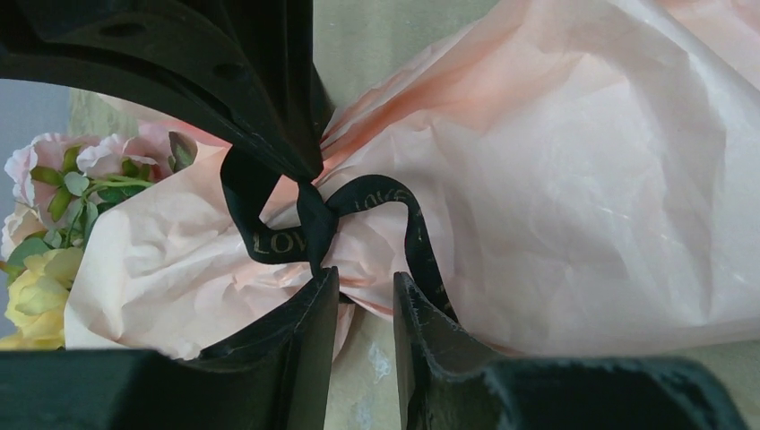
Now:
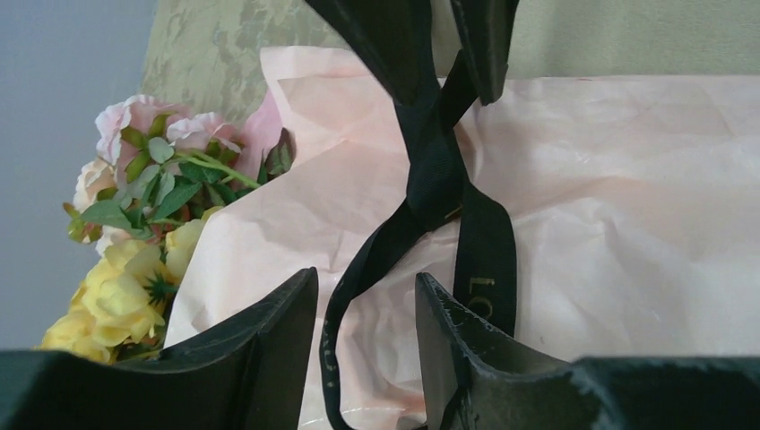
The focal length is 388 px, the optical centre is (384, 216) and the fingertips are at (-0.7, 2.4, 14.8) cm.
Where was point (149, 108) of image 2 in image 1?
[56, 145]
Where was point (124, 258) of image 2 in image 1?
[45, 264]
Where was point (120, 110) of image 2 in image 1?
[26, 152]
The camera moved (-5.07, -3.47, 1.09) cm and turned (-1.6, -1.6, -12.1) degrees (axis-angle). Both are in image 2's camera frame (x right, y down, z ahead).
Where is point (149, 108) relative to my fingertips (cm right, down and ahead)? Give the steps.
In image 1: (56, 145)
Lens distortion: small
Without the rotation = (56, 145) rotated by (1.6, 1.6, 12.1) degrees = (94, 70)
Disparity in x = 94 - 149 = -55 px
Pixels from centre = 94 - 384 = -290 px
Depth = (focal length × move right - pixels from centre × move ahead) / disparity = (388 × (-5.07) - (-290) × 1.09) / (-55) = (-1967.16 - (-316.1)) / (-55) = -1651.06 / (-55) = 30.0 cm
Right of the camera ≈ -18.5 cm
Down from the camera ≈ -8.4 cm
From the fingertips = (right, down, depth) - fingertips = (-18.5, -8.4, 30.0) - (-0.7, 2.4, 14.8) = (-17.8, -10.8, 15.2) cm
Would closing now pinch that exact spot? no
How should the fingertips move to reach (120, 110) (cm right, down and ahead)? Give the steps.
In image 1: (26, 152)
Lens distortion: small
Without the rotation = (26, 152) rotated by (1.6, 1.6, 12.1) degrees = (65, 71)
Disparity in x = 65 - 120 = -55 px
Pixels from centre = 65 - 384 = -319 px
Depth = (focal length × move right - pixels from centre × move ahead) / disparity = (388 × (-5.07) - (-319) × 1.09) / (-55) = (-1967.16 - (-347.71)) / (-55) = -1619.45 / (-55) = 29.4 cm
Right of the camera ≈ -20.3 cm
Down from the camera ≈ -8.2 cm
From the fingertips = (right, down, depth) - fingertips = (-20.3, -8.2, 29.4) - (-0.7, 2.4, 14.8) = (-19.6, -10.6, 14.6) cm
Would closing now pinch that exact spot? no
